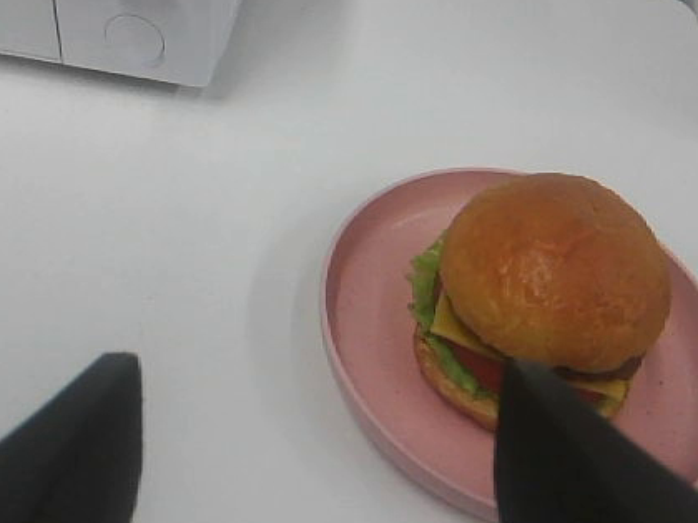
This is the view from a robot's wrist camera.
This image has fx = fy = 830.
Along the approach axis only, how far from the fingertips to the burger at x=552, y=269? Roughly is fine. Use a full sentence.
Along the tool axis, the burger at x=552, y=269 sits beyond the tool tip by 19 centimeters.
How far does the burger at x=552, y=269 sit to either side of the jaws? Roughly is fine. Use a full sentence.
The horizontal offset in the image from the tool tip to the burger at x=552, y=269 is 9 centimeters right.
